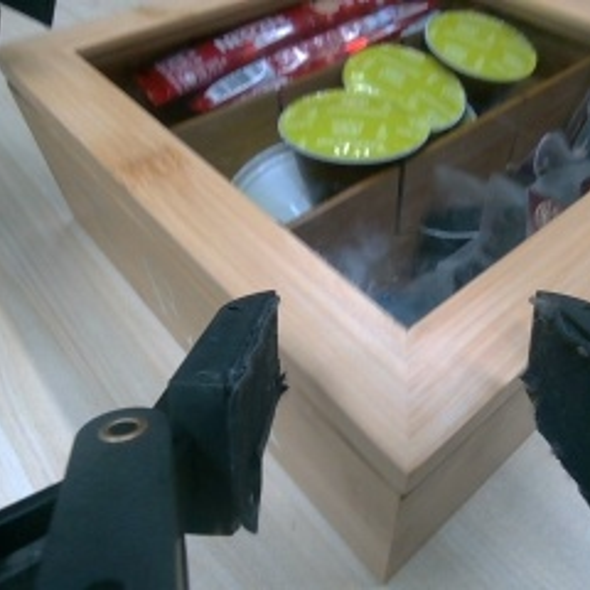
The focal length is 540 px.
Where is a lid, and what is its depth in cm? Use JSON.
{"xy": [480, 45], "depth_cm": 24.2}
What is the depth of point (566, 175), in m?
0.200
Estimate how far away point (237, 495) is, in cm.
7.1
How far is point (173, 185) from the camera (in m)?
0.152
